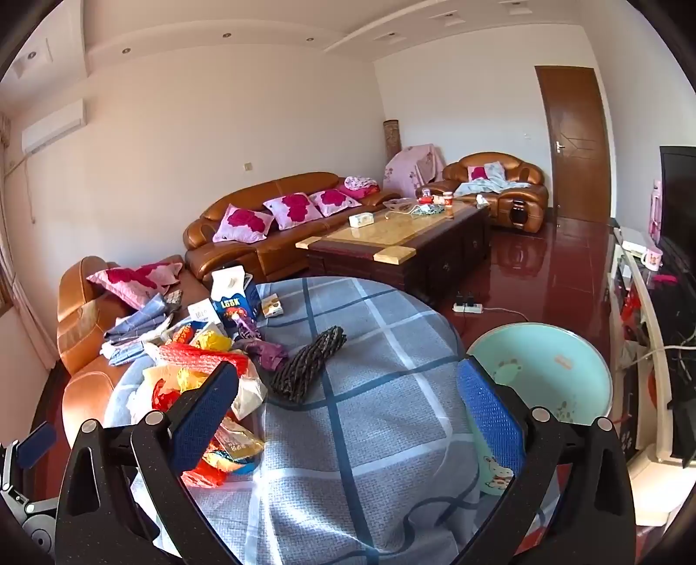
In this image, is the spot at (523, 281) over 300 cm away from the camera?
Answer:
No
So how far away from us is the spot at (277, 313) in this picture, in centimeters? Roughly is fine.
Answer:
50 cm.
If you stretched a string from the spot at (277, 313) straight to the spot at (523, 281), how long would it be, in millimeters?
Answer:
Roughly 1685 mm in a straight line.
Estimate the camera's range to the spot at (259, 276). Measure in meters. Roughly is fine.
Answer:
Roughly 2.05 m from the viewpoint.
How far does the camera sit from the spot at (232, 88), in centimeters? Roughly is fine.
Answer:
The camera is 232 cm from the spot at (232, 88).
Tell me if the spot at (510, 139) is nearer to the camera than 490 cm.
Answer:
Yes
